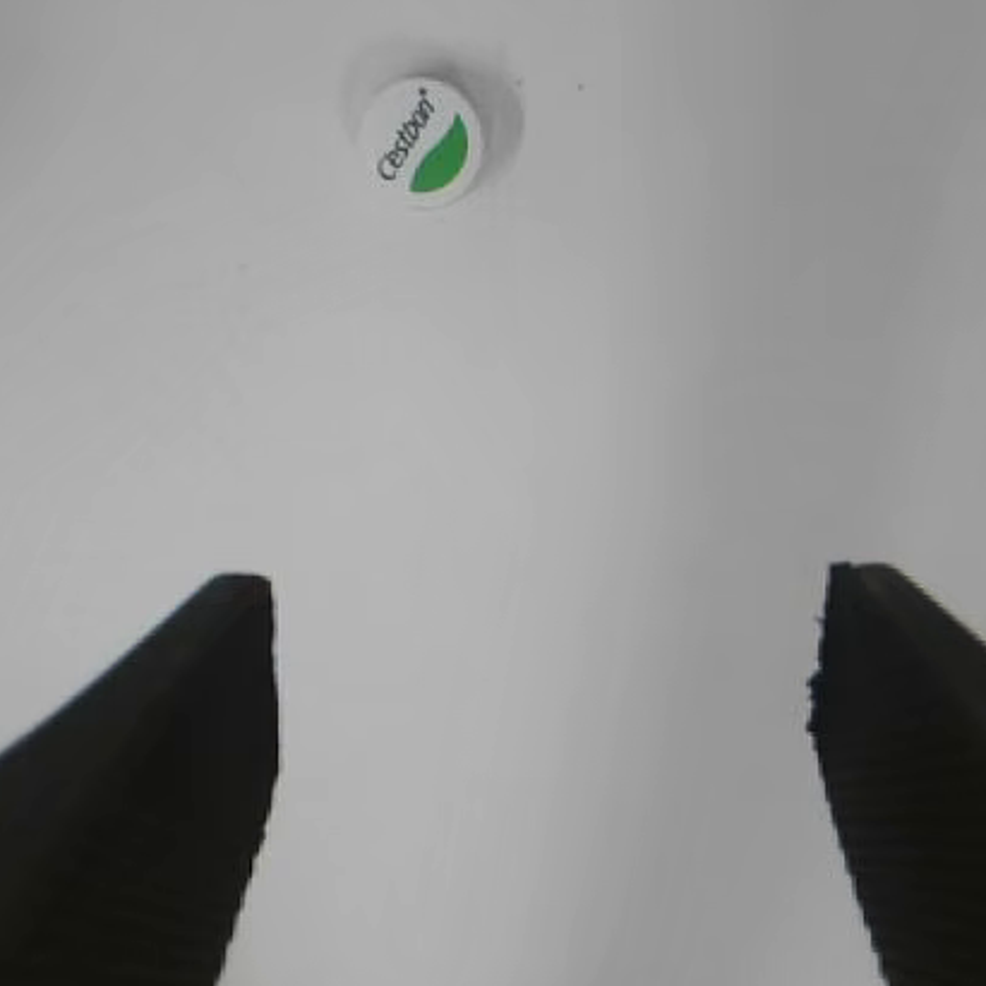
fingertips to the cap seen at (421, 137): 18.6 centimetres
